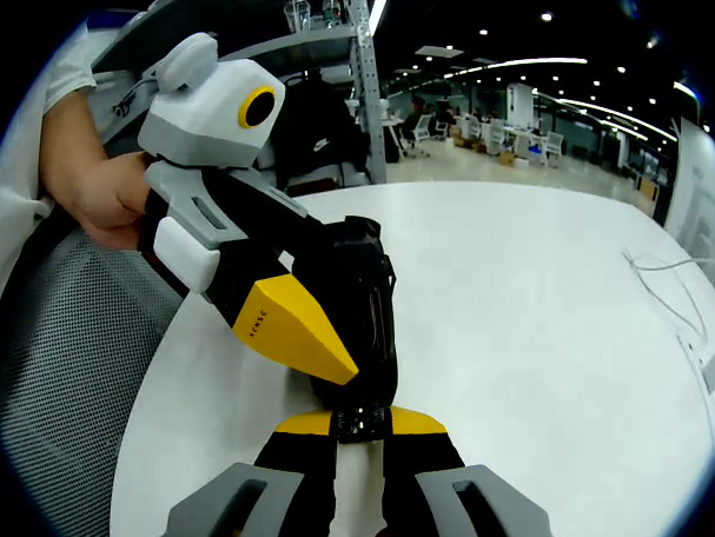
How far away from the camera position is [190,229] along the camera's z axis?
73mm

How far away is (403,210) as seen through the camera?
0.339m

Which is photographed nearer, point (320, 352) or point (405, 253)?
point (320, 352)

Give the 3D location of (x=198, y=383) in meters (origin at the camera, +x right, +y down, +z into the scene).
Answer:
(-0.122, 0.085, 0.147)

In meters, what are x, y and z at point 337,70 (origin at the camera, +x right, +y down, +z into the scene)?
(-0.162, -1.567, 1.500)

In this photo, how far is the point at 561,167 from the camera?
312.8 centimetres

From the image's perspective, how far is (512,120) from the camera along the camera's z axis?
12.104 ft

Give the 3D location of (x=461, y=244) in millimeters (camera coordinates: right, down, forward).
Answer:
(113, -27, 256)

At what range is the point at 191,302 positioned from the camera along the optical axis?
237mm

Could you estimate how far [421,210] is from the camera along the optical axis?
33.6 cm

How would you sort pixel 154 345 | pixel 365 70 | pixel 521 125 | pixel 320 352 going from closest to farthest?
pixel 320 352 < pixel 154 345 < pixel 365 70 < pixel 521 125

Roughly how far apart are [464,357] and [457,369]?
0.44 inches

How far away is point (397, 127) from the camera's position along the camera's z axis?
3705mm

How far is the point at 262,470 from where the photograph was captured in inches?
1.89

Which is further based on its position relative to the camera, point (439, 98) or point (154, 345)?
point (439, 98)

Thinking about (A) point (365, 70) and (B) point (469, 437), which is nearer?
(B) point (469, 437)

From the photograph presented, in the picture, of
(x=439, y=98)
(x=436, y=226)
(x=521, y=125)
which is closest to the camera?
(x=436, y=226)

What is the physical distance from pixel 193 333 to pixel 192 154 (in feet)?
0.581

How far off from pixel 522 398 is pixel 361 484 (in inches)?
4.26

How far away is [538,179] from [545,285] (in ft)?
11.606

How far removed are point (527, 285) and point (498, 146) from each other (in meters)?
4.387

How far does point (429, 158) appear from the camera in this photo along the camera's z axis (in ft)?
11.456

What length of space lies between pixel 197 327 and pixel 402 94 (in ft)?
18.267
